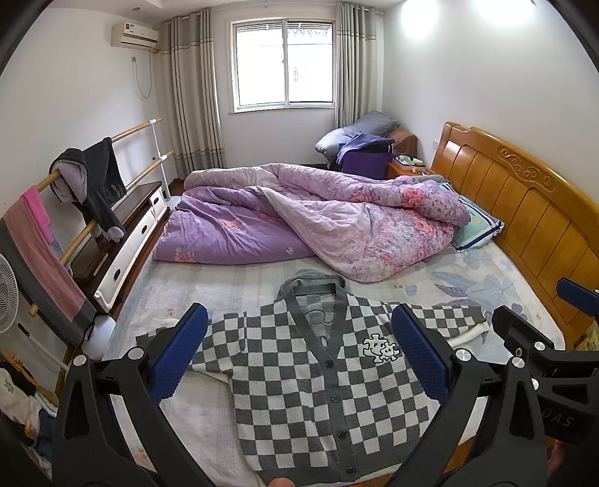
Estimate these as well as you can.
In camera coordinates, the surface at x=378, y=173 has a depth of 215.2 cm.
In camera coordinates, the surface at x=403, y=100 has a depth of 212.5 cm.
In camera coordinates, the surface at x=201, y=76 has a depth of 211.2 cm.
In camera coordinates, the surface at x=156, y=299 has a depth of 79.7 cm.
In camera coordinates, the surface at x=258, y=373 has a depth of 57.8 cm.
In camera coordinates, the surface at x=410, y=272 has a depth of 93.6 cm.
